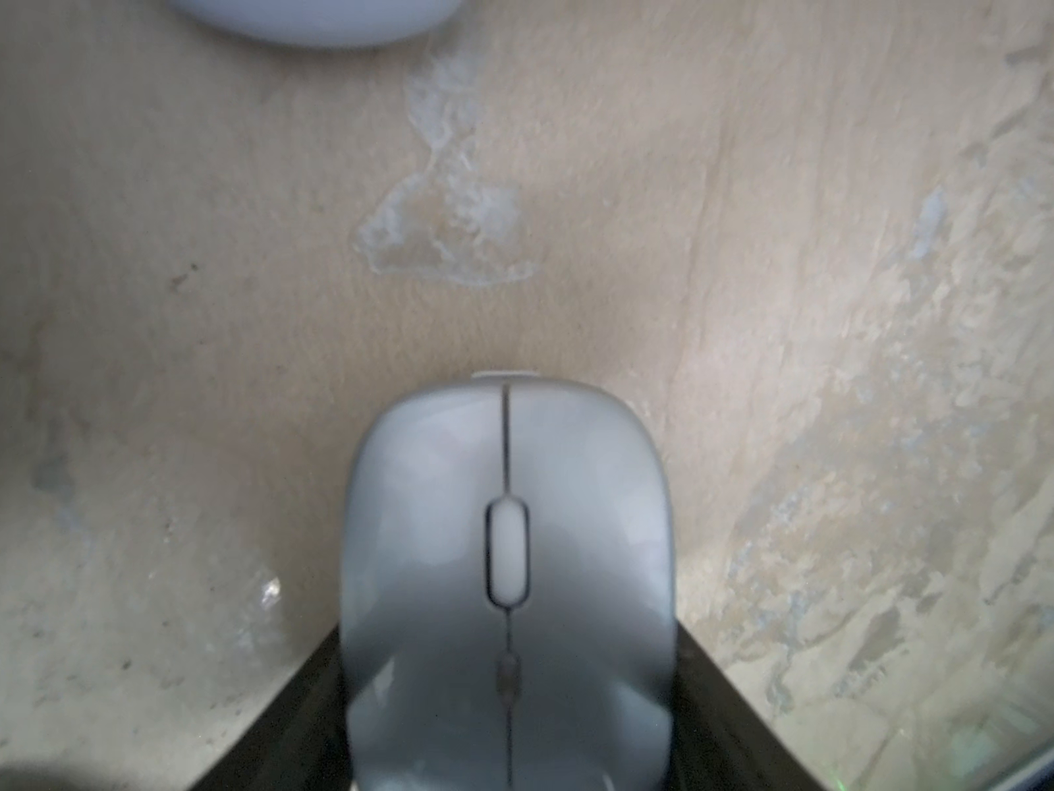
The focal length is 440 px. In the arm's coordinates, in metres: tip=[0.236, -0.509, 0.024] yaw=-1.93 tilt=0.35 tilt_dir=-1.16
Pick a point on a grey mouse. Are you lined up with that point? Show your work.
Grey mouse: pixel (509, 627)
Spot straight below the gripper: (511, 624)
Offset right in the picture ≈ -0.007 m
Offset up in the picture ≈ 0.022 m
Picture right, in the arm's axes = (cos(yaw), sin(yaw)) = (cos(-1.93), sin(-1.93)) = (-0.352, -0.936)
Picture up, in the arm's axes = (-sin(yaw), cos(yaw)) = (0.936, -0.352)
Move = offset right * picture right + offset up * picture up = -0.007 * (-0.352, -0.936) + 0.022 * (0.936, -0.352) = (0.023, -0.001) m
Goal = tip + move = (0.236, -0.509) + (0.023, -0.001) = (0.259, -0.510) m
Distance to move = sqrt(0.023^2 + (-0.001)^2) = 0.023 m
Lined up (within 0.02 m)? 0.023 >= 0.02, so no
